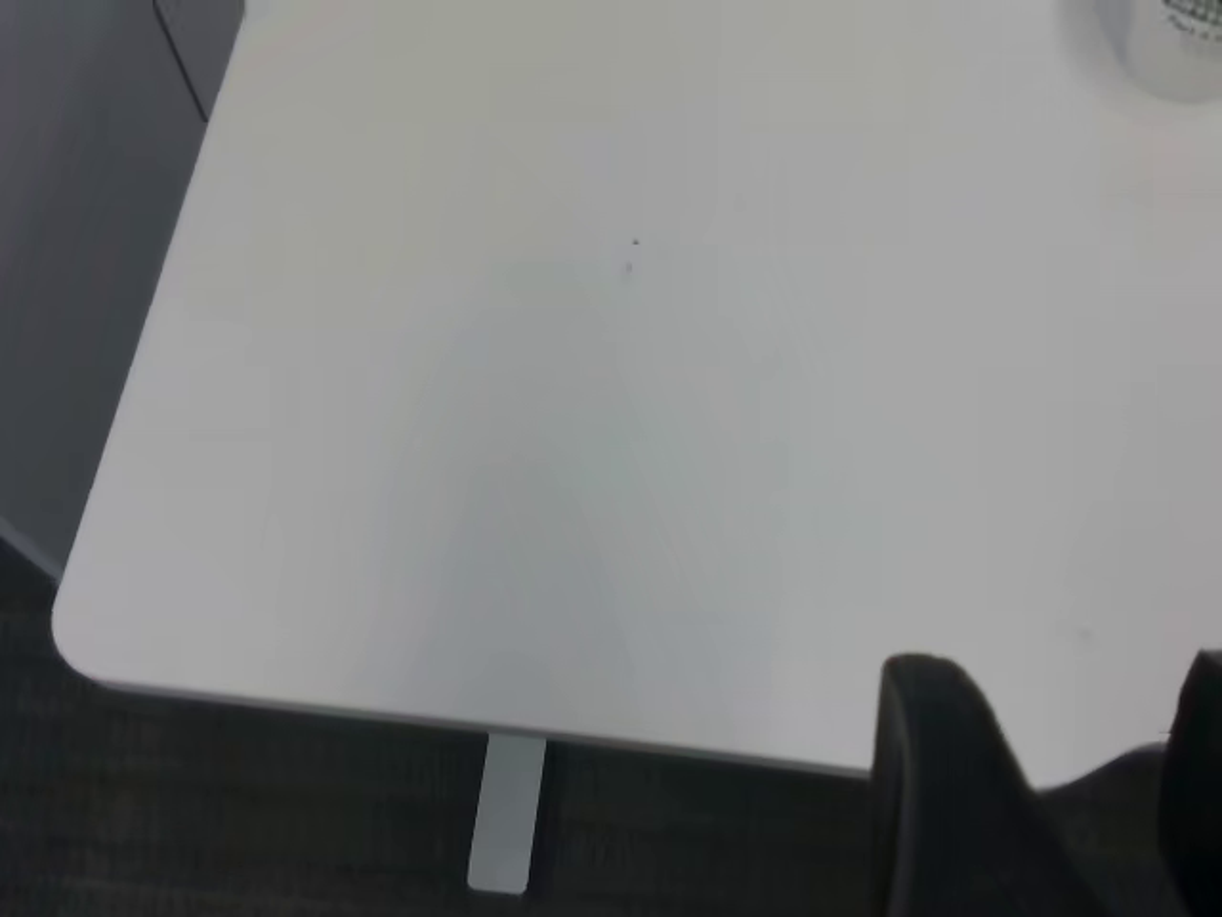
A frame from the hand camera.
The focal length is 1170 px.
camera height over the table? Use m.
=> approx. 0.468 m
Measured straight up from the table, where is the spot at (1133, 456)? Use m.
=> approx. 0.000 m
